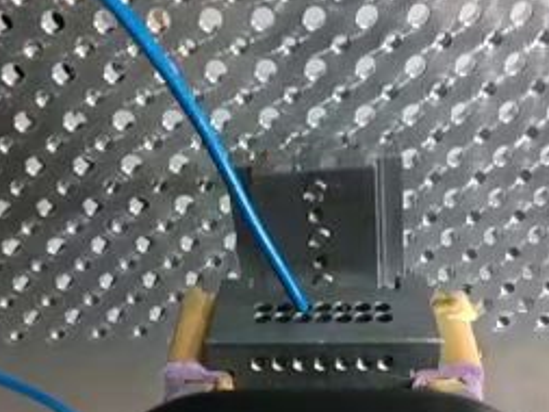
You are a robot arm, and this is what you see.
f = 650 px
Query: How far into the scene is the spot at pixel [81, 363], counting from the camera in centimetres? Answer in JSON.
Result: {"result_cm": 33}
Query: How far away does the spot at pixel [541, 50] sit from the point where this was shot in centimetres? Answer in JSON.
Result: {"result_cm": 25}
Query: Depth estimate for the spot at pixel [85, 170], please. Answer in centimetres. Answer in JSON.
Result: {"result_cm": 29}
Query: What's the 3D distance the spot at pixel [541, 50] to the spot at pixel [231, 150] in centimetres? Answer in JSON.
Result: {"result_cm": 13}
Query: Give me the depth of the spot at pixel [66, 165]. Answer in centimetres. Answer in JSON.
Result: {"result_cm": 28}
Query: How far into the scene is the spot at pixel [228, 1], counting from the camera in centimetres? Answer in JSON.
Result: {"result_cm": 25}
